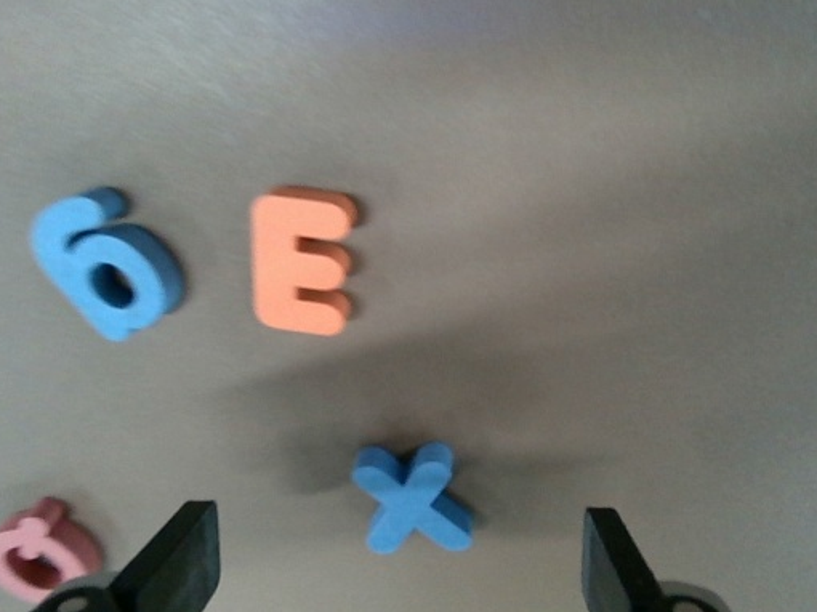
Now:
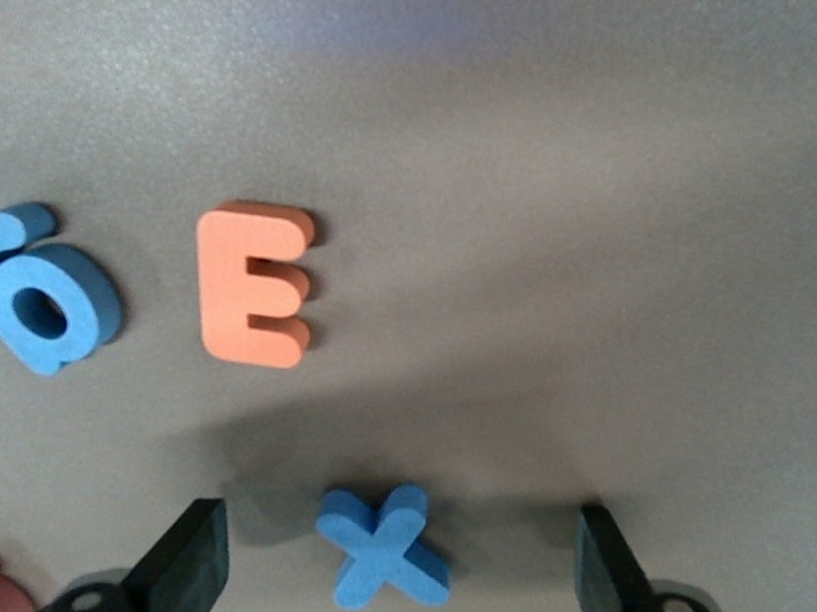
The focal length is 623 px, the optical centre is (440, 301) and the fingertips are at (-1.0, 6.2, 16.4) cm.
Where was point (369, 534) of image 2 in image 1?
[399, 486]
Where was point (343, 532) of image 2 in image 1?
[376, 484]
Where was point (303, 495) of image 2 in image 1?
[341, 450]
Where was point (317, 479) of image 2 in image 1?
[355, 435]
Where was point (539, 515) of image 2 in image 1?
[554, 471]
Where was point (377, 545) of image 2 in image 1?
[406, 495]
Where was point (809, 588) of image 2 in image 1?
[800, 540]
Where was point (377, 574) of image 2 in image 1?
[406, 522]
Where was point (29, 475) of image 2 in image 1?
[97, 430]
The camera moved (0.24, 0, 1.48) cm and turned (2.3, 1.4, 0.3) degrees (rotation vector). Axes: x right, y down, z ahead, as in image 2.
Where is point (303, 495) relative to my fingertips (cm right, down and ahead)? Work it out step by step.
In image 1: (341, 450)
Lens distortion: small
With the camera's turn undone = (341, 450) rotated by (-2.3, -1.4, -0.3) degrees = (325, 478)
Shift in x = 325 - 303 = 22 px
Pixels from centre = 325 - 440 = -115 px
Depth = (focal length * move right - pixels from centre * move ahead) / shift = (623 * 0.24 - (-115) * 1.48) / 22 = (149.52 - (-170.2)) / 22 = 319.72 / 22 = 14.5 cm
Right of the camera = (x - centre x) * depth / focal length = (303 - 440) * 14.5 / 623 = -3.2 cm
Down from the camera = (y - centre y) * depth / focal length = (495 - 301) * 14.5 / 623 = 4.5 cm
Offset = (right, down, depth) - fingertips = (-3.2, 4.5, 14.5) - (-1.0, 6.2, 16.4) = (-2.2, -1.7, -1.9) cm
Between the fingers? no
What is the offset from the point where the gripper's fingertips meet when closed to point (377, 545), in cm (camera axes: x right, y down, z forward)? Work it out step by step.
In image 1: (406, 495)
Lens distortion: small
With the camera's turn undone = (406, 495) rotated by (-2.3, -1.4, -0.3) degrees = (391, 523)
Shift in y = 523 - 545 = -22 px
Pixels from centre = 523 - 301 = 222 px
Depth = (focal length * move down - pixels from centre * move ahead) / shift = (623 * 0 - 222 * 1.48) / (-22) = (0 - 328.56) / (-22) = -328.56 / (-22) = 14.9 cm
Right of the camera = (x - centre x) * depth / focal length = (377 - 440) * 14.9 / 623 = -1.5 cm
Down from the camera = (y - centre y) * depth / focal length = (545 - 301) * 14.9 / 623 = 5.8 cm
Offset = (right, down, depth) - fingertips = (-1.5, 5.8, 14.9) - (-1.0, 6.2, 16.4) = (-0.5, -0.4, -1.5) cm
Between the fingers? yes
